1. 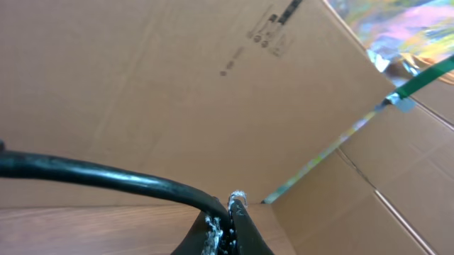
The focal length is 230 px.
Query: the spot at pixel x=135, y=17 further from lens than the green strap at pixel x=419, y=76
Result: nope
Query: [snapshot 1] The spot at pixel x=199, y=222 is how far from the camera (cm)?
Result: around 6.9 cm
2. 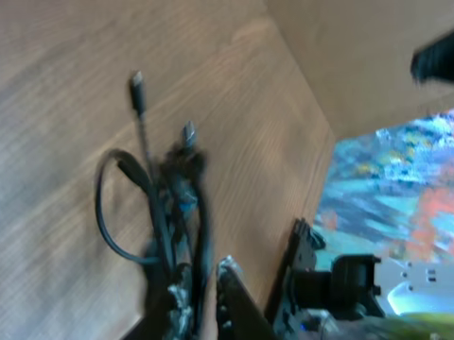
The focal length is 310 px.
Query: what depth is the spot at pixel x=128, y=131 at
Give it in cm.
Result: around 38.9 cm
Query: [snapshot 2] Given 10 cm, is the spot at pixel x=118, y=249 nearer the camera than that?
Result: nope
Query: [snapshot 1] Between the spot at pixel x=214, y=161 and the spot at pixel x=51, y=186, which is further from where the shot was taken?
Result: the spot at pixel x=214, y=161
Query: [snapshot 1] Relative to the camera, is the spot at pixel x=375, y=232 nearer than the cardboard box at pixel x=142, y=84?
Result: nope
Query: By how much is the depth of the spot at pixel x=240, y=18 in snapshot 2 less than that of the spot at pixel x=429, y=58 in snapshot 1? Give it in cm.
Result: 13.5 cm
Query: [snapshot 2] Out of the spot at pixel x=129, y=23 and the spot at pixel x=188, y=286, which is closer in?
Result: the spot at pixel x=188, y=286
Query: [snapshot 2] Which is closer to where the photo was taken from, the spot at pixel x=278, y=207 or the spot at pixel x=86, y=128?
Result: the spot at pixel x=86, y=128
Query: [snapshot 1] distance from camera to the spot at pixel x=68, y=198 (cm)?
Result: around 59.7 cm
